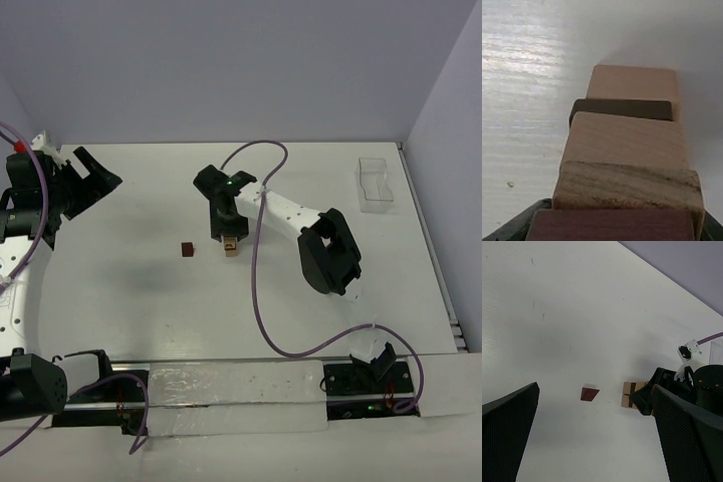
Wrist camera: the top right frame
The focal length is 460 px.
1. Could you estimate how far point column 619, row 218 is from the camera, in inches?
3.4 inches
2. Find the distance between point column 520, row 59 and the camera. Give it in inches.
6.7 inches
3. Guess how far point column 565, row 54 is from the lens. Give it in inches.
6.6 inches
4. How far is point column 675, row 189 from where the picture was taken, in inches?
3.6 inches
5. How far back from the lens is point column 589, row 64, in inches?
6.6 inches
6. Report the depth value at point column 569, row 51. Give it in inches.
6.6 inches
